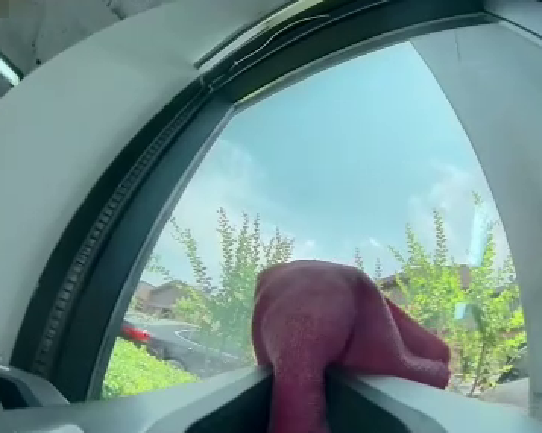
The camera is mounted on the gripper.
Work out how far the spot at (301, 341) is from the camera's viewpoint. [centimetres] A rough figure will do.
around 9 cm

What distance is there between the spot at (260, 397) and the spot at (214, 53)? [centimetres] A rough figure will do.
around 73 cm

Please report the distance between the lens and the spot at (214, 53). [centimetres] A rough figure will do.
around 58 cm

I need the actual distance from the spot at (217, 90) to the spot at (163, 151), not the on-screen one. [centimetres] A rough figure will do.
around 25 cm

